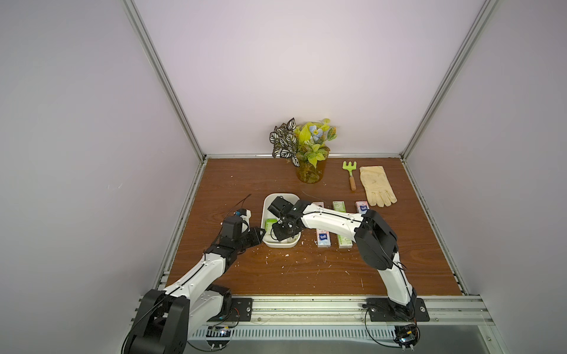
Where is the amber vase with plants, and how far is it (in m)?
(306, 143), 0.983 m
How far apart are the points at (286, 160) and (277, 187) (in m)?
0.21
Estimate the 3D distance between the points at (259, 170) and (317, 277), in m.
0.62
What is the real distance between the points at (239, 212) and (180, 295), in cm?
37.3
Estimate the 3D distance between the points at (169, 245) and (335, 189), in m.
0.82
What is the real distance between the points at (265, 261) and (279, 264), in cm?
5.8
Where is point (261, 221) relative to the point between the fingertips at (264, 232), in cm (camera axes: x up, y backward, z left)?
4.1, -1.9, 1.5
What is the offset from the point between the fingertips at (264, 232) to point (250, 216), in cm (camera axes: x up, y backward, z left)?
7.6, 4.6, 4.9
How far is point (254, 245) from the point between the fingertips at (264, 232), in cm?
10.4
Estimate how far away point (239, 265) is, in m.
0.85
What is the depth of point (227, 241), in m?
0.68
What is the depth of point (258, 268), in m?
0.84
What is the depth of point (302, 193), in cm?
107.5
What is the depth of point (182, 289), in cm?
46.5
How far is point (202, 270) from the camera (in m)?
0.54
